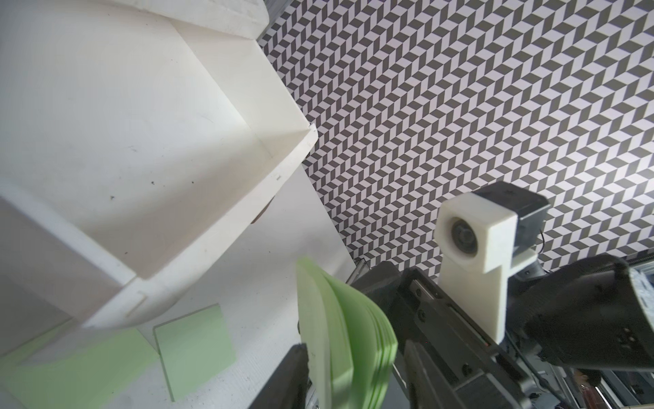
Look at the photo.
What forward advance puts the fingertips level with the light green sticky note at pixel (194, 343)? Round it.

The light green sticky note at pixel (194, 343) is 0.13 m ahead.

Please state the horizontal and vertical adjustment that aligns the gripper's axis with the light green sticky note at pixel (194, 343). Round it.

Aligning the claw with the light green sticky note at pixel (194, 343) in gripper coordinates takes 0.19 m to the left and 0.18 m down.

